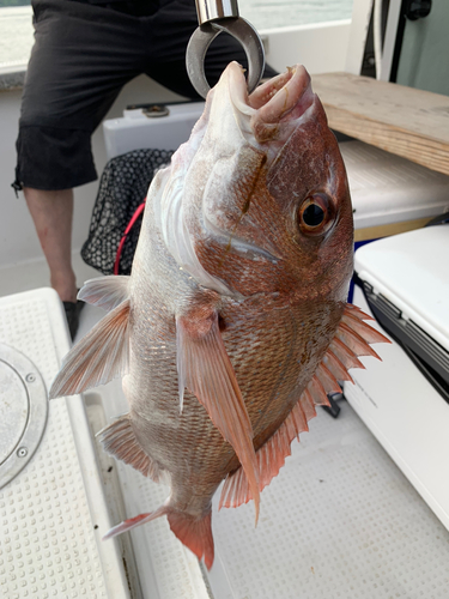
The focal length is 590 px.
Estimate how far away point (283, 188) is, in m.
0.400
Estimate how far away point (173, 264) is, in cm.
44.4
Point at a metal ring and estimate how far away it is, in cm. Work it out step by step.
Pixel: (206, 41)
Edge pixels: (186, 60), (261, 42)
Apparent size = sqrt((261 - 186)**2 + (60 - 42)**2) = 77 px
True size ~ 5.0 cm
Depth = focal length * true size / apparent size = 590 * 5.0 / 77 = 38.3 cm
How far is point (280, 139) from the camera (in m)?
0.386
